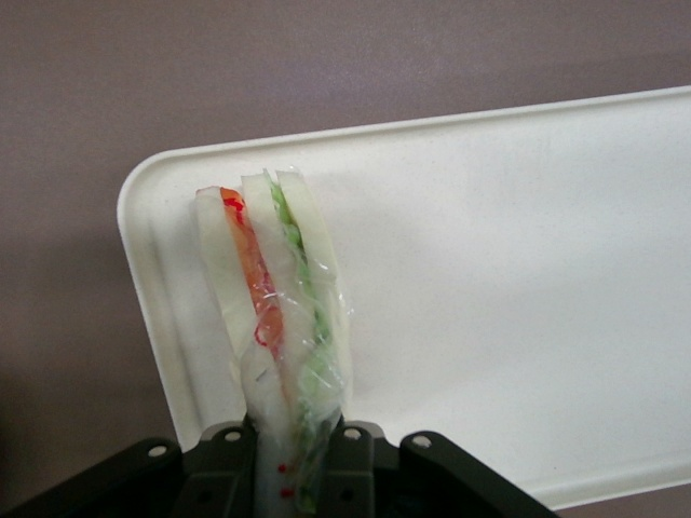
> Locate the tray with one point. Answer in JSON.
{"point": [518, 282]}
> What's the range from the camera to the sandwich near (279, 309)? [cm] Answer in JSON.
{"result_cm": 13.9}
